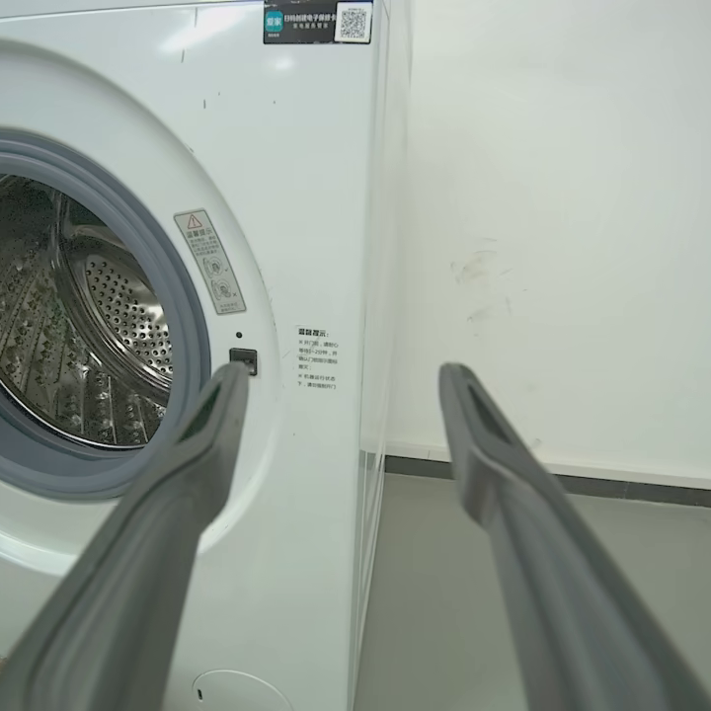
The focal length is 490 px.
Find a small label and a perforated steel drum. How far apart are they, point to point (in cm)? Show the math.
Small label: at (196, 225), depth: about 36.7 cm
Perforated steel drum: at (64, 319), depth: about 83.1 cm
Gap across the image: about 36.1 cm
Depth gap = 83.1 - 36.7 = 46.4 cm
Distance = sqrt(gap across the image^2 + depth gap^2) = sqrt(36.1^2 + 46.4^2) = 58.8 cm
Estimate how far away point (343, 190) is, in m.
0.322
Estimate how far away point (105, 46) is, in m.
0.319
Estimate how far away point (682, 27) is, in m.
0.752
